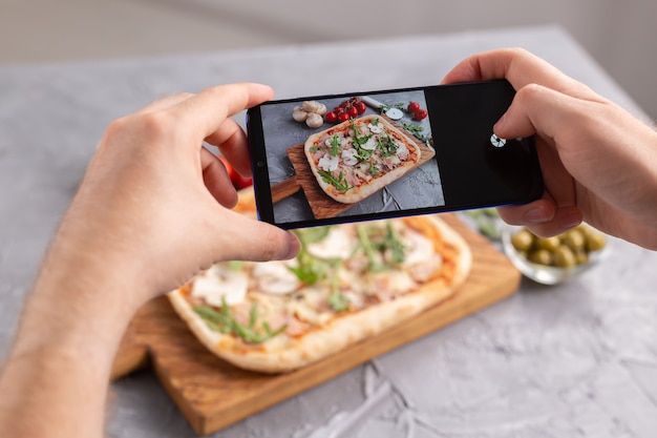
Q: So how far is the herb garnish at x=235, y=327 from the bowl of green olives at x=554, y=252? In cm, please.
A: 26.6
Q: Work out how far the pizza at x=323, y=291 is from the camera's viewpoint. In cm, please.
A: 91.0
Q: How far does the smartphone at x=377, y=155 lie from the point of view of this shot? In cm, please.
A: 76.4
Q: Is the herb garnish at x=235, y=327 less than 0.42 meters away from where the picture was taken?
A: no
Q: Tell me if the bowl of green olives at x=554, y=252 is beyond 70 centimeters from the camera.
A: yes
